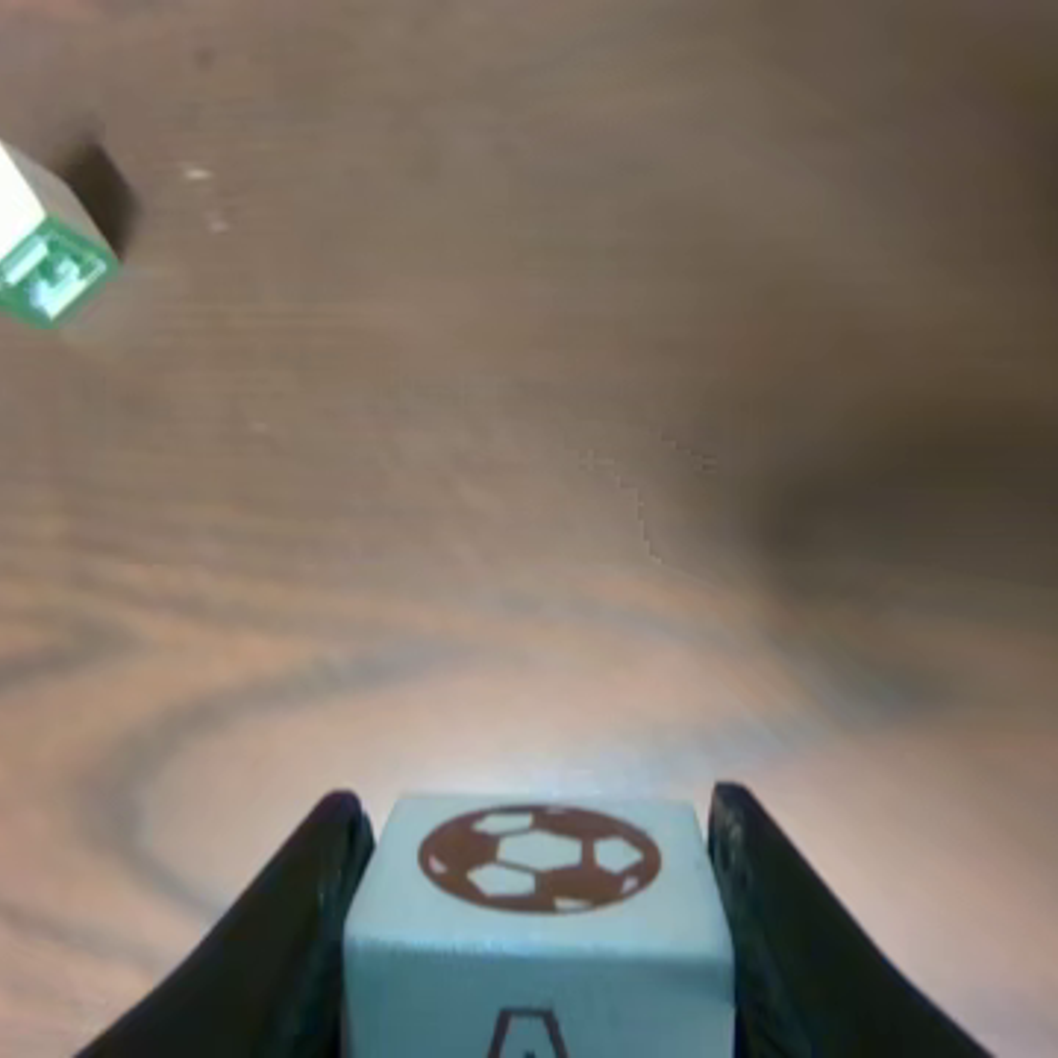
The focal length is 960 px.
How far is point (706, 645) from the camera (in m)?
0.209
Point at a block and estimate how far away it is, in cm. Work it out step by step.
Pixel: (539, 938)
Opposite edges: (348, 927), (727, 927)
Size in the image = 727 - 348 = 379 px
Real size: about 2.9 cm
Depth = focal length * real size / size in the image = 960 * 2.9 / 379 = 7.3 cm
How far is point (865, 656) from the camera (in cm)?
20.1
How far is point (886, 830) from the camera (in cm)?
19.5
